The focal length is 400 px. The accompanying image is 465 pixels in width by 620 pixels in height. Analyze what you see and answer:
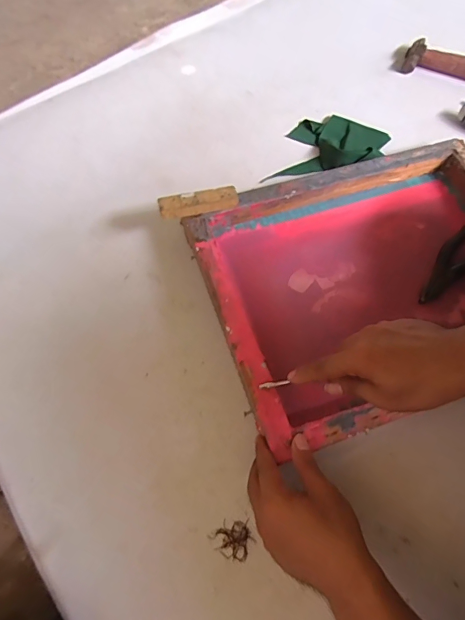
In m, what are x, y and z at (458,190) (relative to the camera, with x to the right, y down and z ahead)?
(0.342, -0.181, 0.606)

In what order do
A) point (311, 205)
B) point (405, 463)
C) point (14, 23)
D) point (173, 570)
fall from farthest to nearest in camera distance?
point (14, 23) > point (311, 205) > point (405, 463) > point (173, 570)

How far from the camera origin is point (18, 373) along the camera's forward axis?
49.4 cm

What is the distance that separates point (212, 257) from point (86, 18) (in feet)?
2.239

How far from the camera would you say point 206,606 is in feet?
1.327

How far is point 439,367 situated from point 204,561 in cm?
30.8

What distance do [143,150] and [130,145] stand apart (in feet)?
0.081

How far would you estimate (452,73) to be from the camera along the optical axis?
708 mm

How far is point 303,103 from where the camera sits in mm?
705

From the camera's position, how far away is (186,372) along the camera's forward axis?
507 millimetres

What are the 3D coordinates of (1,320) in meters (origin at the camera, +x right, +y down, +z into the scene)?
(-0.301, 0.014, 0.521)

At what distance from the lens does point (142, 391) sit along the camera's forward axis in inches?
19.45

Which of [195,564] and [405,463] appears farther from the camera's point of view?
[405,463]

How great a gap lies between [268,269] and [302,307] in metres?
0.071

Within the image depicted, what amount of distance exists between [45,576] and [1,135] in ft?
2.071

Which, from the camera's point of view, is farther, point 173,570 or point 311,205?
point 311,205

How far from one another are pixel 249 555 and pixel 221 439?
0.122 meters

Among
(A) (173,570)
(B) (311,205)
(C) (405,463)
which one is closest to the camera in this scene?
(A) (173,570)

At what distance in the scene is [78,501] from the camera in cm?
43.9

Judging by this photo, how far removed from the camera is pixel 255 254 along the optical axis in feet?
1.827

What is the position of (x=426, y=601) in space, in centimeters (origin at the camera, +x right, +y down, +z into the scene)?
(19.6, 29.6, 40.6)

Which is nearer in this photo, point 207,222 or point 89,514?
point 89,514

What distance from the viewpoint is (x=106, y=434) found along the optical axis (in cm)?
47.1
